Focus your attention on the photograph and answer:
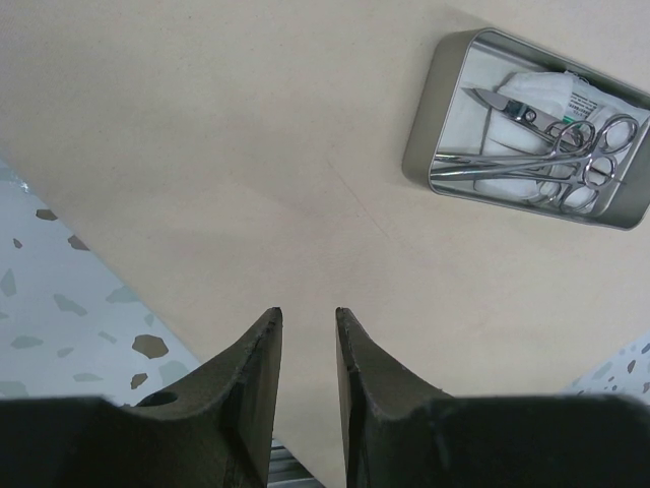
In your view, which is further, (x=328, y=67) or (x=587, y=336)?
(x=587, y=336)

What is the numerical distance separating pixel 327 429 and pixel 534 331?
0.660 ft

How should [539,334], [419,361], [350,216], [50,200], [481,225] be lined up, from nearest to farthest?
[50,200], [350,216], [481,225], [419,361], [539,334]

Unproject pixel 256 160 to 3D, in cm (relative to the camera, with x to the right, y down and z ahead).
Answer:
(-4.0, -4.7, 21.3)

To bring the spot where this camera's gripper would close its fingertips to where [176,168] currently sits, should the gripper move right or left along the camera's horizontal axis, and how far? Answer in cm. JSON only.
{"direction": "left", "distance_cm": 7.1}

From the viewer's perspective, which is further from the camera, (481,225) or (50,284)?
(481,225)

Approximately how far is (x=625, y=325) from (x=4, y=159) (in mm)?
516

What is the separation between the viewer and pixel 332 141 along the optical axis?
0.729ft

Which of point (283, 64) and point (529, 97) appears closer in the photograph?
point (283, 64)

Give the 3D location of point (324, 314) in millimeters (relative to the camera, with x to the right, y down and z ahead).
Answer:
(-5, 45, 268)

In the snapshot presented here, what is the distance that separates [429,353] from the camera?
317mm

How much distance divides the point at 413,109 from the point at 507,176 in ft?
0.288

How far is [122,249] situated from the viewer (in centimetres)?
20.8

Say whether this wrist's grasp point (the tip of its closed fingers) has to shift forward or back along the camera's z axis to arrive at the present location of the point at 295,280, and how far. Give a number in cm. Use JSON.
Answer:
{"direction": "forward", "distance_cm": 10.2}

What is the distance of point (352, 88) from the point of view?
0.214 metres

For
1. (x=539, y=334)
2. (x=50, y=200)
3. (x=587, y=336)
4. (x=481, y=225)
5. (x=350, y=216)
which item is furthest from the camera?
(x=587, y=336)

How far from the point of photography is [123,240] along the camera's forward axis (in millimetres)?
207

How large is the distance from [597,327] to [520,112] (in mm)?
255

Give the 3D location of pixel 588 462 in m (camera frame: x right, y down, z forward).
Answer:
(0.020, 0.017, 0.031)

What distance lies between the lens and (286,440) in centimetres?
30.4

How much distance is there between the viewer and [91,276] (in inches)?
8.22

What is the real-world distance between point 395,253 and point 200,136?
5.59 inches

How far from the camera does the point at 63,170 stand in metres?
0.185

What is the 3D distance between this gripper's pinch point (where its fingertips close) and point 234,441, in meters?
0.081

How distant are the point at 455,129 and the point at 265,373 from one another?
0.200m

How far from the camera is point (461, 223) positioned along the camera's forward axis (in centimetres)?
27.5

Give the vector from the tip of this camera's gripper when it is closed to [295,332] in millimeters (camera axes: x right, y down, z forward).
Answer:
(-16, 33, 118)
